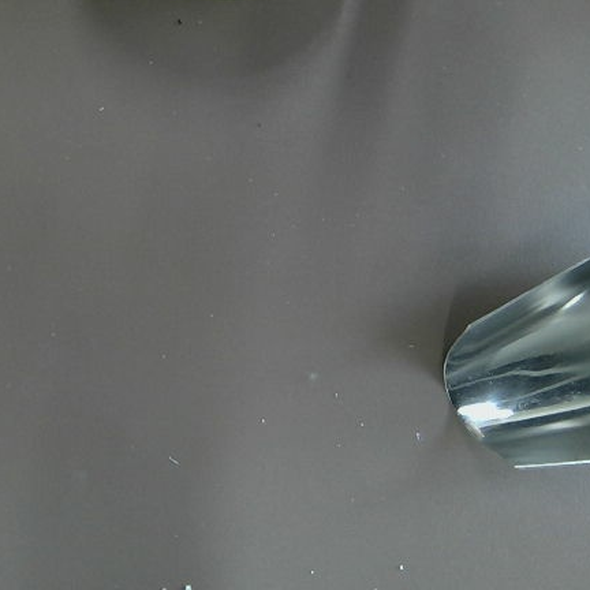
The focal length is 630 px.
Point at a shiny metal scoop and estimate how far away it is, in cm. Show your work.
Pixel: (574, 374)
Edge pixels: (566, 272), (583, 461)
Size in the image = √((583 − 566)² + (461 − 272)²) = 190 px
True size ≈ 8.9 cm
Distance = focal length × true size ÷ size in the image = 630 × 8.9 ÷ 190 = 29.5 cm
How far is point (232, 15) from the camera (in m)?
0.316
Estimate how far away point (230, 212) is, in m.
0.311
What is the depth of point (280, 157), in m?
0.313
